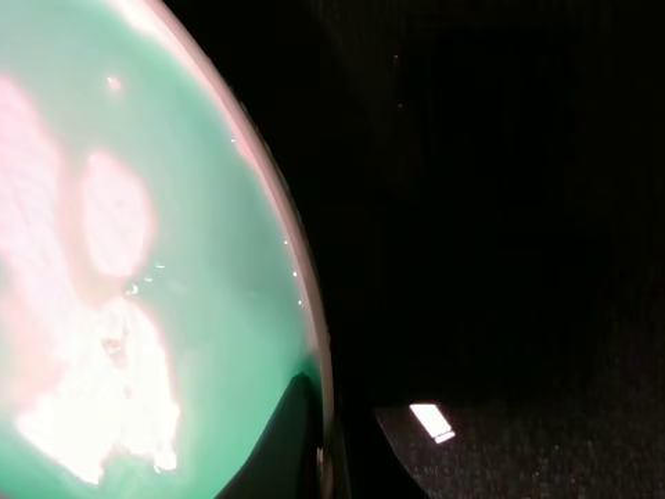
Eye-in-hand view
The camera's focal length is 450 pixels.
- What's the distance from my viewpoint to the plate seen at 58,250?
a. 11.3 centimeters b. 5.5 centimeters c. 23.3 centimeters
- a
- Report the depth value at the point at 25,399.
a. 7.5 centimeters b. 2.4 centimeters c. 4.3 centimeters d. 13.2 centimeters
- d
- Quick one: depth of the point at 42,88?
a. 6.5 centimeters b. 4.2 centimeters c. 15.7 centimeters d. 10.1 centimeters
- d
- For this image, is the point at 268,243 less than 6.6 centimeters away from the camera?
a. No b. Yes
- a
